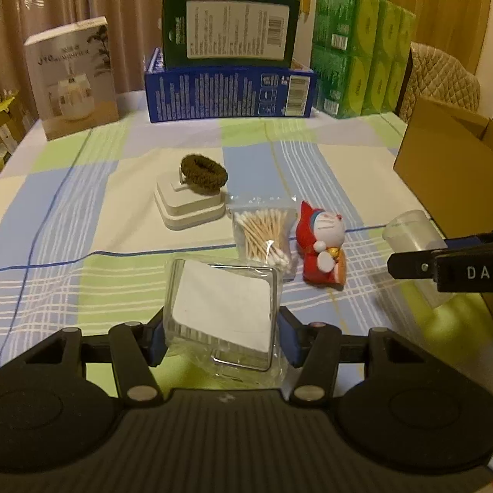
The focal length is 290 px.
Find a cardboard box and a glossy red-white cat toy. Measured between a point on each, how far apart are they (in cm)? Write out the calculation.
Cardboard box: at (447, 165), depth ≈ 25.8 cm
Glossy red-white cat toy: at (320, 232), depth ≈ 23.1 cm
Gap in the image plane ≈ 20.6 cm
Depth gap = 25.8 − 23.1 = 2.7 cm
Distance = √(gap in the image plane² + depth gap²) = √(20.6² + 2.7²) = 20.8 cm
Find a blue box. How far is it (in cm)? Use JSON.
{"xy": [198, 92], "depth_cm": 40.0}
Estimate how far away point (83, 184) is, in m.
0.320
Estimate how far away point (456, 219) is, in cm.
25.8
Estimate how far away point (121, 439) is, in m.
0.044
